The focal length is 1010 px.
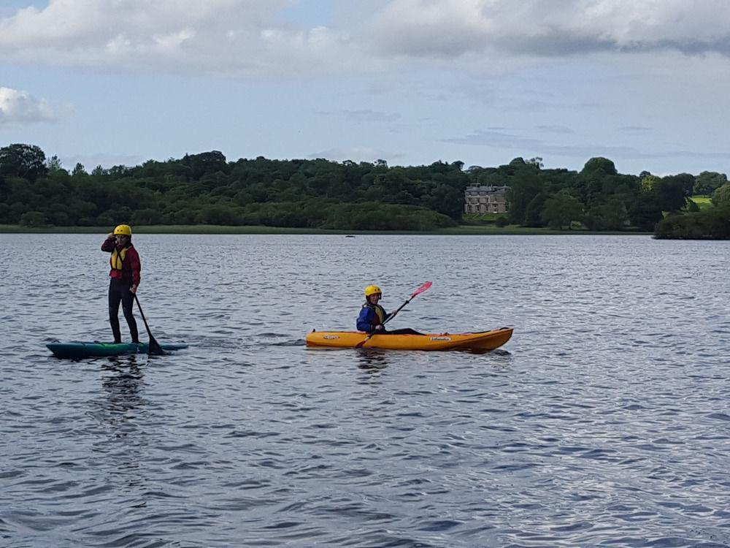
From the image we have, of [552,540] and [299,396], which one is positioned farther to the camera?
[299,396]

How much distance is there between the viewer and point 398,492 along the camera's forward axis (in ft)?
36.7

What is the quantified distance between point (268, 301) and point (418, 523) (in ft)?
102

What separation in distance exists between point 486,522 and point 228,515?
8.62ft

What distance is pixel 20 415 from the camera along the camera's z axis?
15117 millimetres

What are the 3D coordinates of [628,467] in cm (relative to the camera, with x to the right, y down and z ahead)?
(325, 238, 1238)

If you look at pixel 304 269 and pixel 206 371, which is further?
pixel 304 269

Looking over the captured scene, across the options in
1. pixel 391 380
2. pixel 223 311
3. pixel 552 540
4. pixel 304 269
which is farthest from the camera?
pixel 304 269

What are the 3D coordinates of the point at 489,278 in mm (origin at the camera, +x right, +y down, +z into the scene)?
(7875, 254, 63656)

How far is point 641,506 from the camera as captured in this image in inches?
425

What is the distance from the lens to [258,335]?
27422mm

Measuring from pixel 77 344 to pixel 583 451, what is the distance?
11880 millimetres

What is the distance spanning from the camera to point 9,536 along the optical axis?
9523 mm

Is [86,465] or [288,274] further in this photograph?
[288,274]

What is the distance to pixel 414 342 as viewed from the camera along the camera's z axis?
2256cm

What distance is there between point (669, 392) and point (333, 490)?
908cm

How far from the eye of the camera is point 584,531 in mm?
9977

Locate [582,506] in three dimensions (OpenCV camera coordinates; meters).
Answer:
(2.32, 2.49, 10.77)

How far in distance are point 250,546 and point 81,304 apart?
1218 inches

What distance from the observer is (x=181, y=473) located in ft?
38.7

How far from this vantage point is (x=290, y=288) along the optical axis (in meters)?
49.7

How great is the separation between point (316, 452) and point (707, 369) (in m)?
11.6

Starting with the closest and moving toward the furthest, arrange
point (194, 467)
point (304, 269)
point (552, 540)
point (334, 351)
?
point (552, 540) < point (194, 467) < point (334, 351) < point (304, 269)
